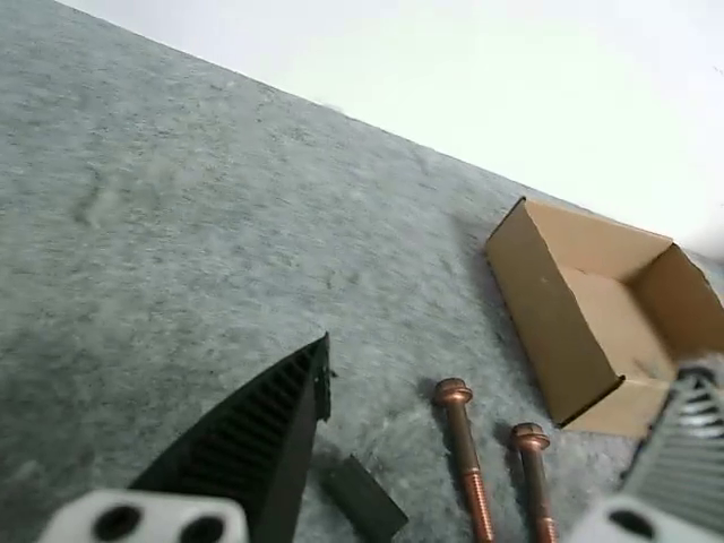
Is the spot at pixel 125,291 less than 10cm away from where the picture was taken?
No

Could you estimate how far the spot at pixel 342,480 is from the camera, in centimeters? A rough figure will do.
Around 20cm

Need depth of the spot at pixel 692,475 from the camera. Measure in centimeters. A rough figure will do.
Around 8cm

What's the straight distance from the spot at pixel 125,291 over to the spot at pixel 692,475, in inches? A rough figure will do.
Around 9in

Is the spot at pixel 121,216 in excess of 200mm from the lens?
Yes

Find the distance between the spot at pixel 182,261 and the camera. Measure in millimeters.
Around 258mm

